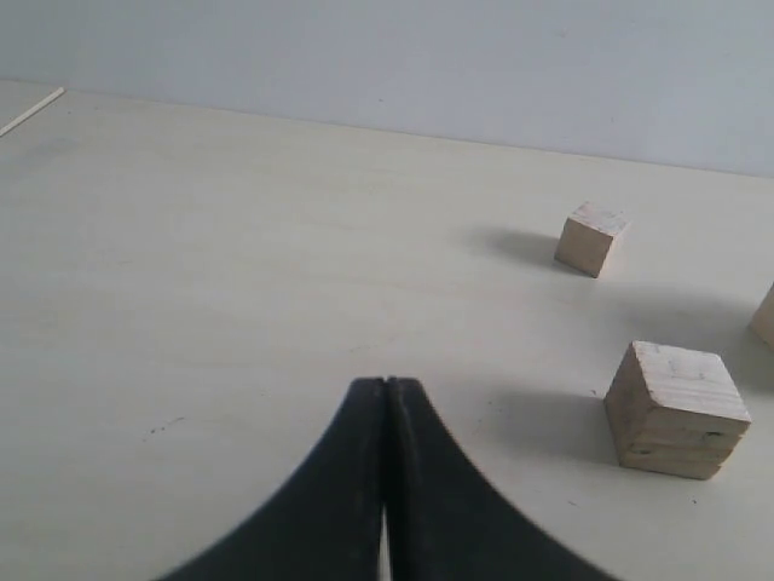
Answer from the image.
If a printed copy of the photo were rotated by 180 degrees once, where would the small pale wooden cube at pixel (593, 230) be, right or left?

left

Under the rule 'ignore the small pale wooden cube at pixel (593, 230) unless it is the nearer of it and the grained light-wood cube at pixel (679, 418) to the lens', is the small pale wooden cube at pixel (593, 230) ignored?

yes

